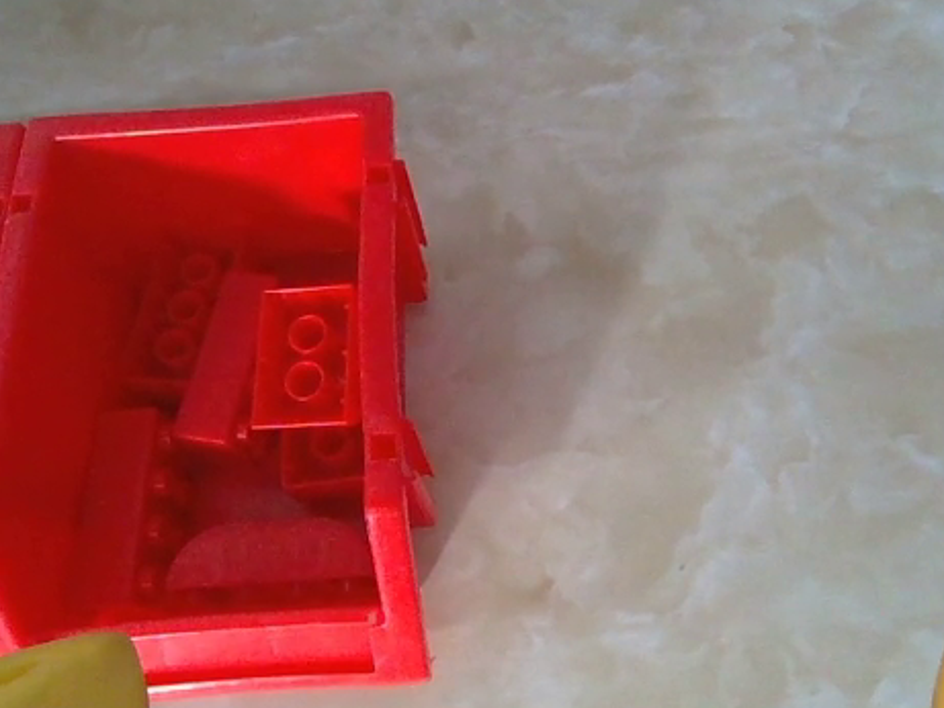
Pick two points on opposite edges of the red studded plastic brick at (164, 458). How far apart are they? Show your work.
Actual span: about 18.0 cm
Edge pixels: (157, 113), (169, 692)
Span in the image = sqrt((169 - 157)^2 + (692 - 113)^2) = 579 px
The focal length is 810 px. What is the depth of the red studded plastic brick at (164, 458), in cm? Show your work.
Depth = focal length * actual span / span in the image = 810 * 18.0 / 579 = 25.2 cm
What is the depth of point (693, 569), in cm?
27.5
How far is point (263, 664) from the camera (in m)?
0.235
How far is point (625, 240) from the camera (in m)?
0.330
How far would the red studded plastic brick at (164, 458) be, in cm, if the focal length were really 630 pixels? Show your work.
Depth = focal length * actual span / span in the image = 630 * 18.0 / 579 = 19.6 cm
